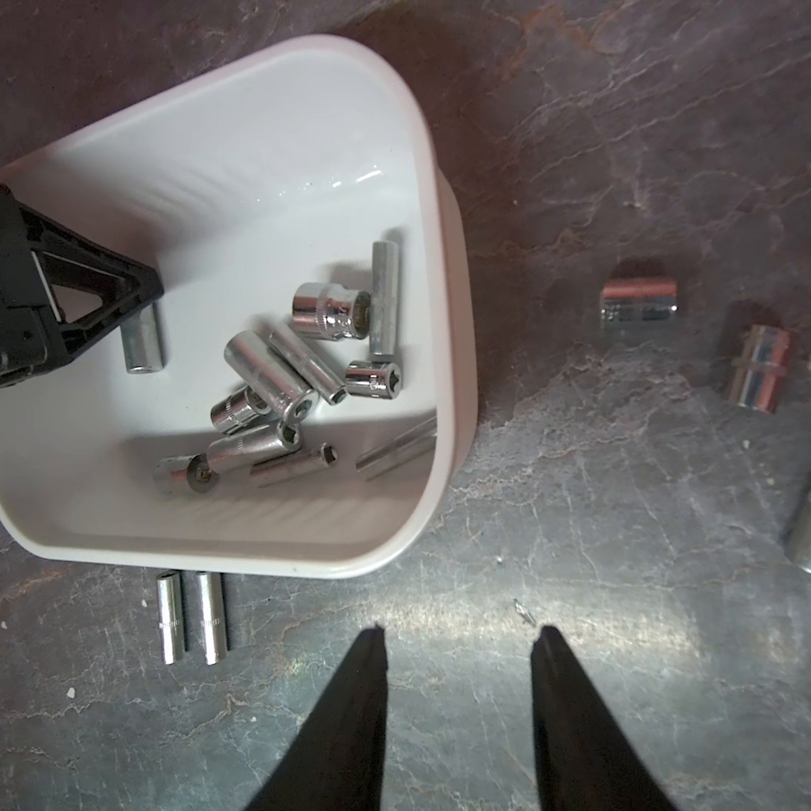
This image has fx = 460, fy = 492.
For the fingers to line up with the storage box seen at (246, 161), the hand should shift 9 centimeters to the left.
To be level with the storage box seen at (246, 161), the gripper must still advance 15 centimeters.
